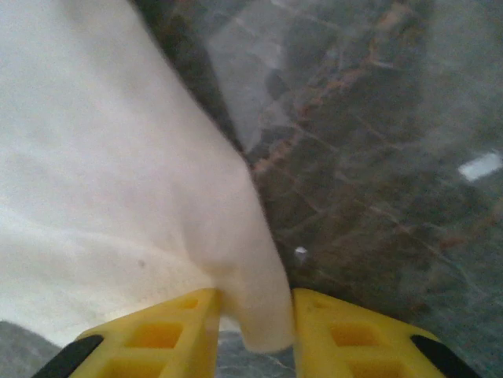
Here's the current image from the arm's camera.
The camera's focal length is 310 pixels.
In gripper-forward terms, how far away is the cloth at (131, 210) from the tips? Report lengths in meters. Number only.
0.008
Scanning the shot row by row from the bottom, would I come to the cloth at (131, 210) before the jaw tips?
no
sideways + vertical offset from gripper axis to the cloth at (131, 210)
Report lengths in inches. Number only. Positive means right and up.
-1.4, 1.1
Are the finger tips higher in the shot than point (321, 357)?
yes
